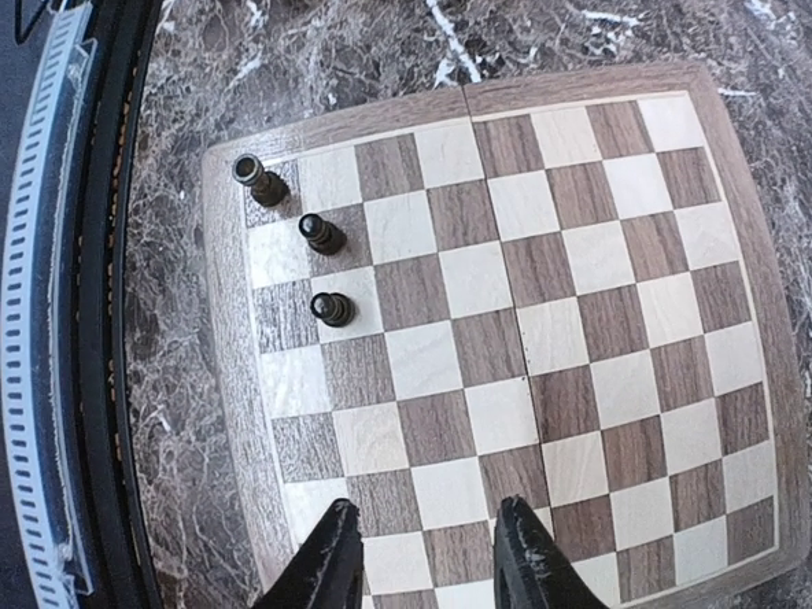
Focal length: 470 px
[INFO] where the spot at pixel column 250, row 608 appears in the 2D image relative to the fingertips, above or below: Below.
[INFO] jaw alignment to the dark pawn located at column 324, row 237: 4.4 centimetres left / 1.9 centimetres up.
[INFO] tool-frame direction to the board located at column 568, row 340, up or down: Down.
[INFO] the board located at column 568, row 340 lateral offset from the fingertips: 6.2 centimetres right.
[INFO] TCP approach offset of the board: 10.8 centimetres.
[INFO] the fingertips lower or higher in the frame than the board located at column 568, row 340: Lower.
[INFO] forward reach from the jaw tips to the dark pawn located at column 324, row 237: 12.3 centimetres.
